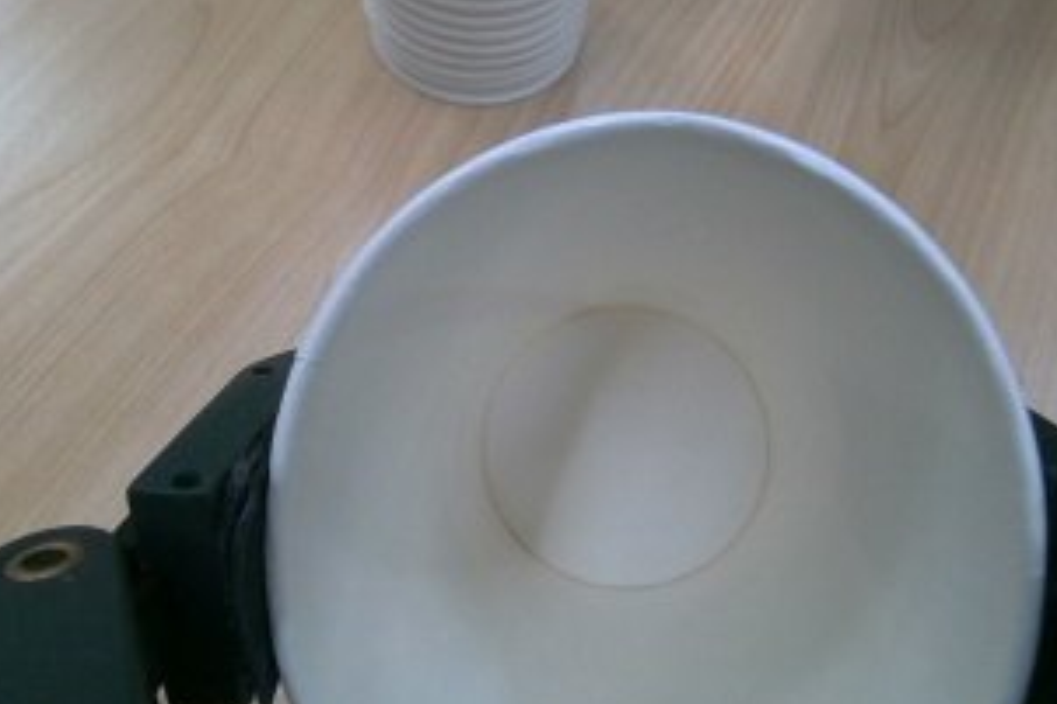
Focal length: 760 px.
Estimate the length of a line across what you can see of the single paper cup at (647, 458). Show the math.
Real size: about 7.2 cm
Edge pixels: (274, 458), (1037, 458)
Size in pixels = 1037 - 274 = 763 px
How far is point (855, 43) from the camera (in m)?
0.27
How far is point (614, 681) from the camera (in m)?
0.09
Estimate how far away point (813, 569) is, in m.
0.09
